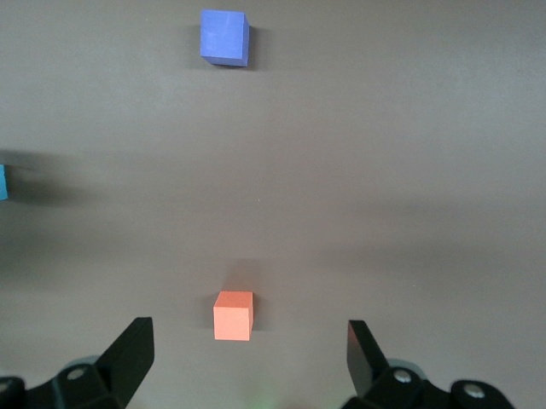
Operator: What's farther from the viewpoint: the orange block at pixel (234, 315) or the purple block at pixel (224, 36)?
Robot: The orange block.
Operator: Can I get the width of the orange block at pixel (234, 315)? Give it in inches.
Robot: Approximately 2.7 in.
